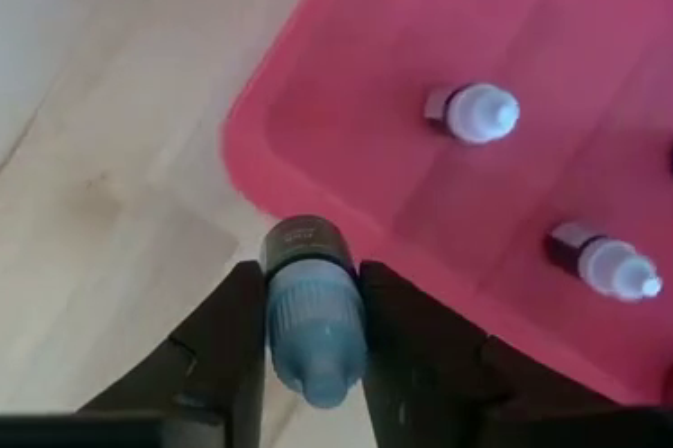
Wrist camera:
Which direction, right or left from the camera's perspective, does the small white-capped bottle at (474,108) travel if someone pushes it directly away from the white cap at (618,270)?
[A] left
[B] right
[A] left
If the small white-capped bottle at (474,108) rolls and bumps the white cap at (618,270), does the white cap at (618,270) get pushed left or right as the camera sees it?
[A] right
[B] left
[A] right
